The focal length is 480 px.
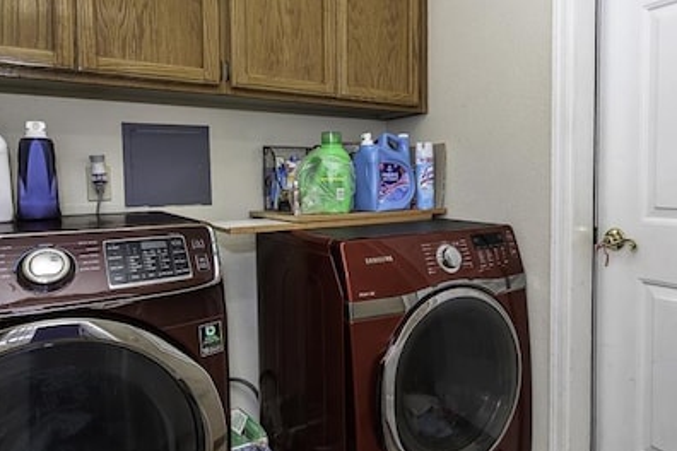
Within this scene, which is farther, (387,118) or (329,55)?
(387,118)

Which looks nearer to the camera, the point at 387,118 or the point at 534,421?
the point at 534,421

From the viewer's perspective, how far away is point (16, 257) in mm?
1023

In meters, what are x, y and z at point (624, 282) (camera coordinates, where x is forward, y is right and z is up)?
(1.48, 0.93, -0.18)

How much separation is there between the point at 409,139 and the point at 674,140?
40.3 inches

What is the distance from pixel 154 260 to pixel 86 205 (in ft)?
2.36

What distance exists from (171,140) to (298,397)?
1.01 metres

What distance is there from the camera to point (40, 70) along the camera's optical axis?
1.33m

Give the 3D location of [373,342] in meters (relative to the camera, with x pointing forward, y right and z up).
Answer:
(1.29, 0.10, -0.31)

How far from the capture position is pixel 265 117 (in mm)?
1960

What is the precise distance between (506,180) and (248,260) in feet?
3.45

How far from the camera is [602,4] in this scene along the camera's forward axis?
1441mm

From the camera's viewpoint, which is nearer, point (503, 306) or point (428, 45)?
point (503, 306)

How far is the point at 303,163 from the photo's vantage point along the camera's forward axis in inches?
71.0

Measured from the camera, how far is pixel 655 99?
1338 mm

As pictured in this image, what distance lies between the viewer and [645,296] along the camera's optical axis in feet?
4.68

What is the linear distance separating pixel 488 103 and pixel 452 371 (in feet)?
3.10

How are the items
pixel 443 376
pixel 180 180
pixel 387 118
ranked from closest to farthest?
pixel 443 376
pixel 180 180
pixel 387 118

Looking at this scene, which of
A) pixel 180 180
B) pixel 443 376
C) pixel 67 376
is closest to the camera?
pixel 67 376

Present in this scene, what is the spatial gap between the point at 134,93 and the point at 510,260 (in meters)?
1.36

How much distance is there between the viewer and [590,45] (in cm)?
144

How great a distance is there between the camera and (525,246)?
1600 mm

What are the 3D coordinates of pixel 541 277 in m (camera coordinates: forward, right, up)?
(1.56, 0.68, -0.17)
